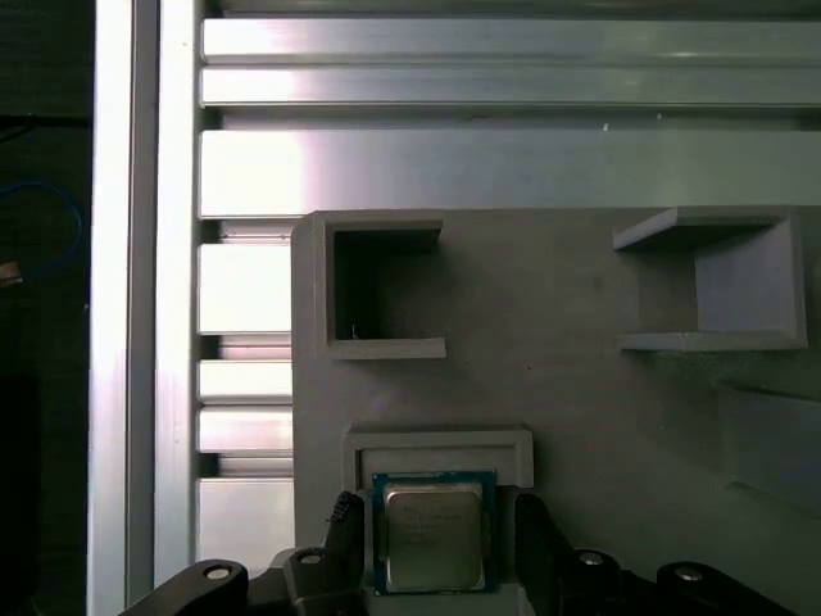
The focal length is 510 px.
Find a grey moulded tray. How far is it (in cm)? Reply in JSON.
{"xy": [720, 270], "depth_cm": 15.6}
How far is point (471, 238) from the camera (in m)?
0.170
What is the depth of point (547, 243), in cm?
17.0
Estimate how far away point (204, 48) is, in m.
0.178
